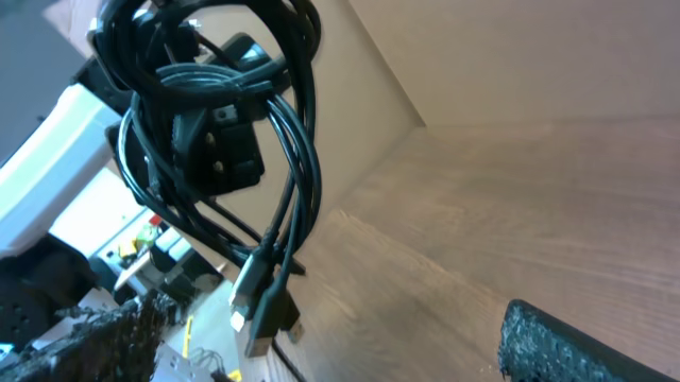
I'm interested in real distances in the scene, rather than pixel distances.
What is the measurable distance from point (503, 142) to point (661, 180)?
1.040 feet

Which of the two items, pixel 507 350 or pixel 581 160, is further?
pixel 581 160

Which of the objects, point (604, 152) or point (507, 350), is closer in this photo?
point (507, 350)

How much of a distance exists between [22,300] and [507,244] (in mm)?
586

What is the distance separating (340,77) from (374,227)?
0.47 meters

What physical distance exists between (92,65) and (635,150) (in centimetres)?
67.9

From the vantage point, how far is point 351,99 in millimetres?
1048

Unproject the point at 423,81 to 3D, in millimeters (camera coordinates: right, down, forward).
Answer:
(233, -293, 933)

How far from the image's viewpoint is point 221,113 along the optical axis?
0.25m

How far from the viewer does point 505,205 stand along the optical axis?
0.59m

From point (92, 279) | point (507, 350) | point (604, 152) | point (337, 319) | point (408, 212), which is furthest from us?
point (408, 212)

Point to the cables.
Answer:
(266,159)

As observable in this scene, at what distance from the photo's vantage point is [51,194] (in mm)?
303

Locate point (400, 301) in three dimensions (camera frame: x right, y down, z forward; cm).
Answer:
(10.6, 19.1, 58.3)

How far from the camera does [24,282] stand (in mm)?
314

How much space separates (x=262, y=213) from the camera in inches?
39.17

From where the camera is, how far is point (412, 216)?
0.75 meters

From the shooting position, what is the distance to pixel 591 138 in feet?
1.91
